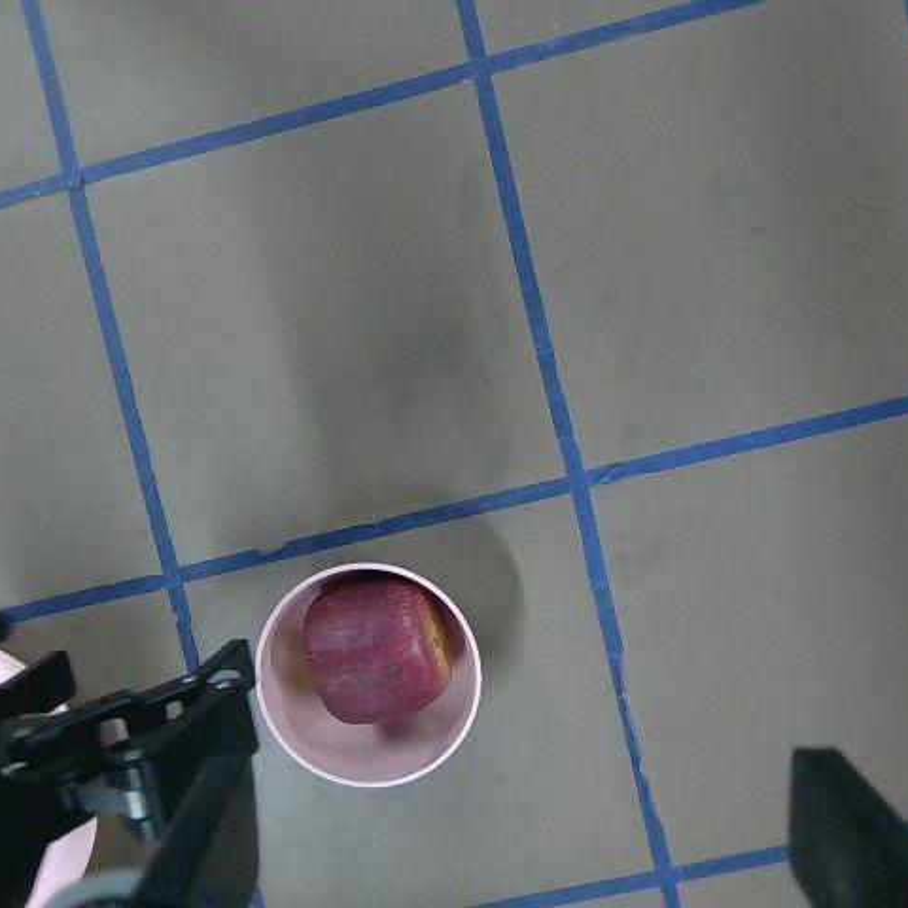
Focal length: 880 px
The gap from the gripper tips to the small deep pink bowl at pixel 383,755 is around 34 centimetres.
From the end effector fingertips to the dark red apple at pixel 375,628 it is 28 centimetres.
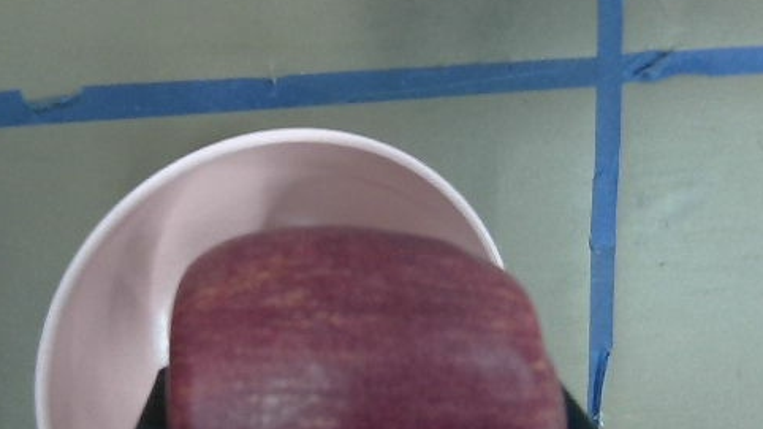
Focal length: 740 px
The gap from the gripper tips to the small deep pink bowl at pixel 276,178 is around 8 centimetres.
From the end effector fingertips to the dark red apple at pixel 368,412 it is 5 centimetres.
